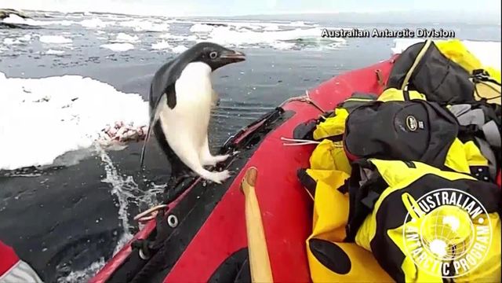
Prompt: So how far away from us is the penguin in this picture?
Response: approximately 10.5 feet

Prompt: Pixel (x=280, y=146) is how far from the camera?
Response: approximately 12.4 feet

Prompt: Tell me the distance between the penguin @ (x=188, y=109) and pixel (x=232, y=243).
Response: approximately 2.0 feet

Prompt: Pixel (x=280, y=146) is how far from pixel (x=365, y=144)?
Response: approximately 2.2 feet

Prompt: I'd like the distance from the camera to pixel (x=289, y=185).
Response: approximately 11.3 feet

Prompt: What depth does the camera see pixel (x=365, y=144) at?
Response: approximately 10.5 feet

